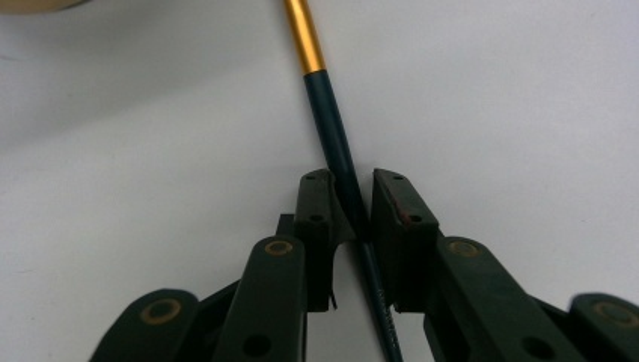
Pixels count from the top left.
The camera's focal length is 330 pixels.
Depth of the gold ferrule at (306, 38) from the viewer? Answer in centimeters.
9.7
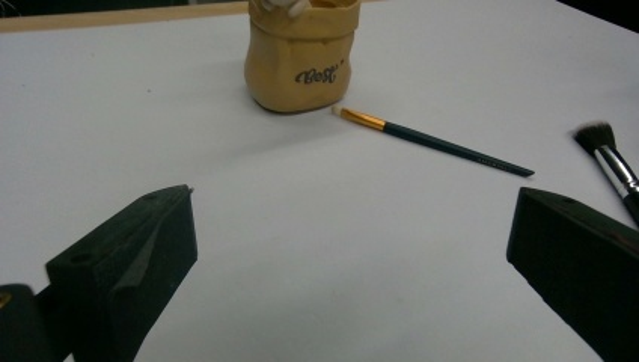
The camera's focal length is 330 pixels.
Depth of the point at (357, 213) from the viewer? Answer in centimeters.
19.1
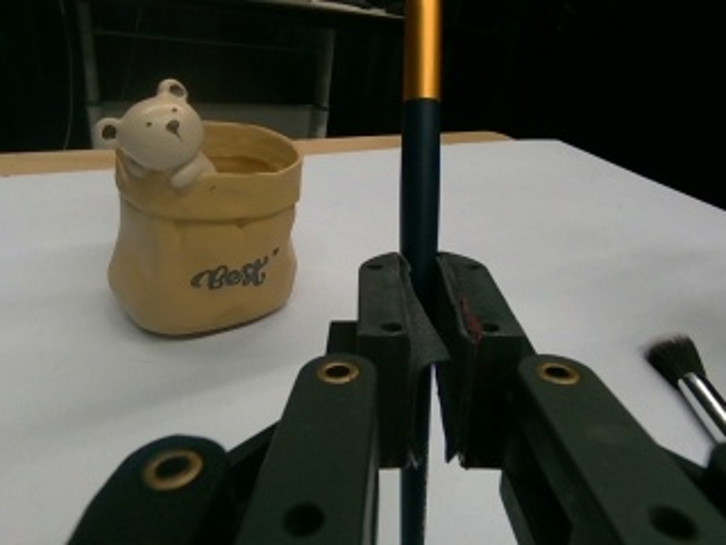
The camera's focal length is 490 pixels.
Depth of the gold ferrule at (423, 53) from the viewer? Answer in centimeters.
8.5
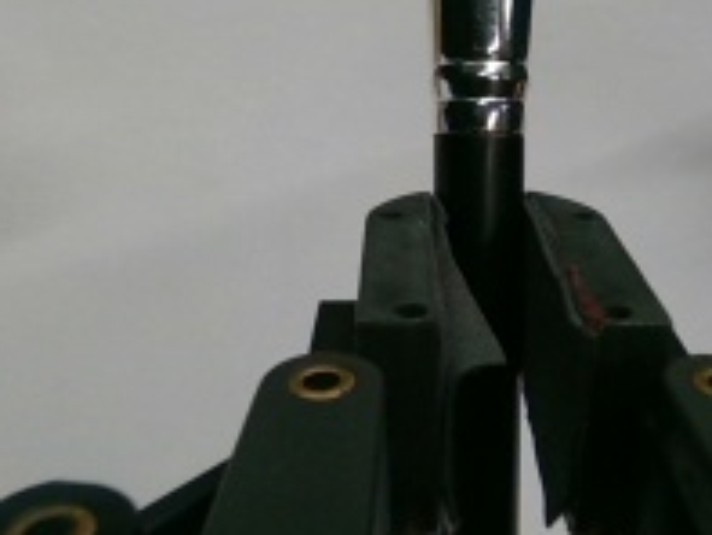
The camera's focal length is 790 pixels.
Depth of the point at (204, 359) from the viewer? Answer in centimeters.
18.1
